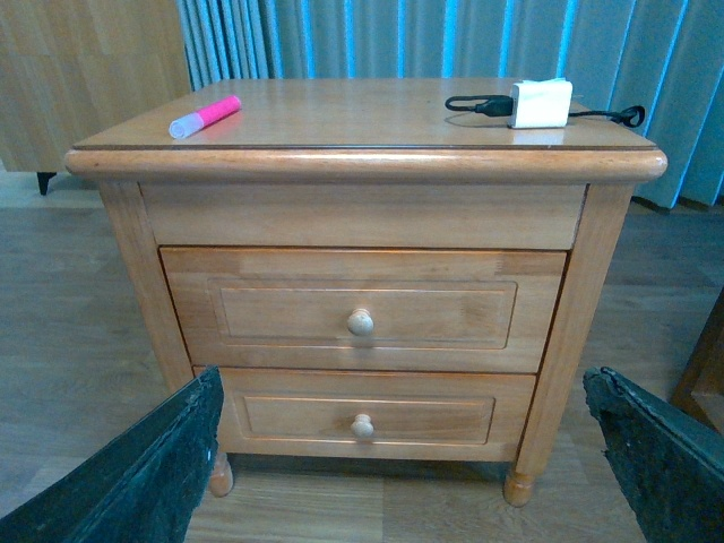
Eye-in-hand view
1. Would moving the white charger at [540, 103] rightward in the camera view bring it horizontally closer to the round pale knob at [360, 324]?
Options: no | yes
no
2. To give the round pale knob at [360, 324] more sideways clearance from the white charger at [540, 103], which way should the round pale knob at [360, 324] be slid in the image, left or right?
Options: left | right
left
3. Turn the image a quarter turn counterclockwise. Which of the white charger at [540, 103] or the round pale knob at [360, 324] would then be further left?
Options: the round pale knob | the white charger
the white charger
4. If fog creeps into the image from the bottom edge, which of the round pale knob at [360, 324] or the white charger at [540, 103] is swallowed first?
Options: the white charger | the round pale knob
the round pale knob
